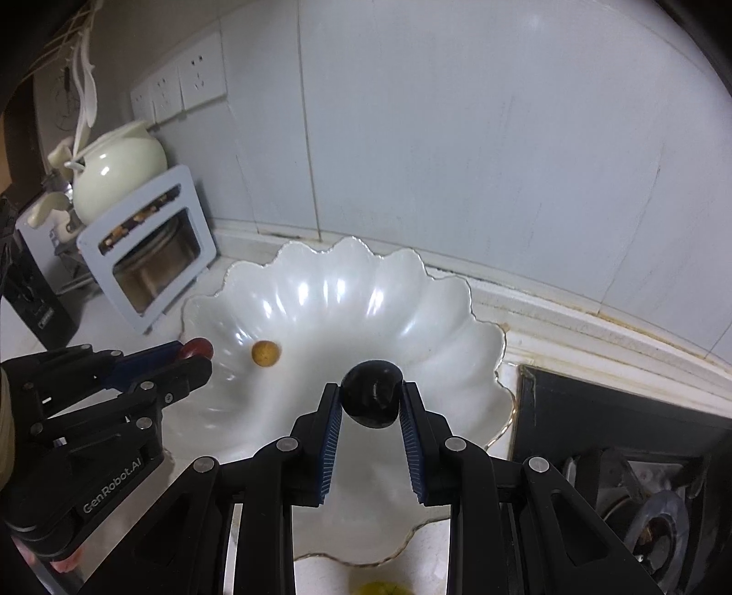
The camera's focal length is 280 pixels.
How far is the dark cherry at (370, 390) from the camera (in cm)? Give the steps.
Actual span ≈ 2.8 cm
Opposite edges: (365, 426), (375, 360)
Span in the image = √((375 − 365)² + (426 − 360)²) = 67 px
Depth = focal length × actual span ÷ span in the image = 280 × 2.8 ÷ 67 = 11.7 cm
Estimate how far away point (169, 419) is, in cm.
16.3
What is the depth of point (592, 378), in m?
0.236
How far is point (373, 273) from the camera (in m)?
0.285
